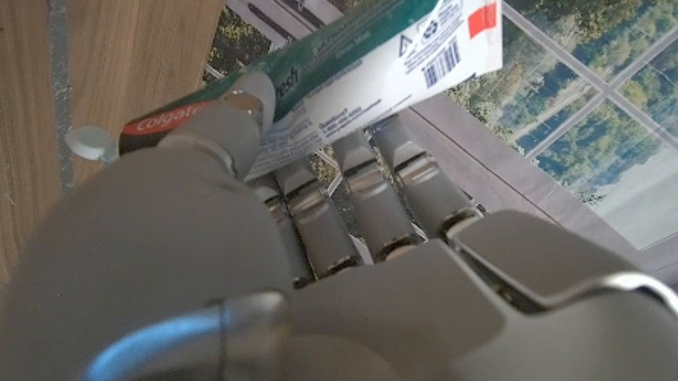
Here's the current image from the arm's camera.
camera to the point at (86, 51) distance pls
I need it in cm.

35.6

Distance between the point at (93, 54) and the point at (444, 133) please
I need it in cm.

44.4

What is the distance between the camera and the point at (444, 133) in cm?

49.7

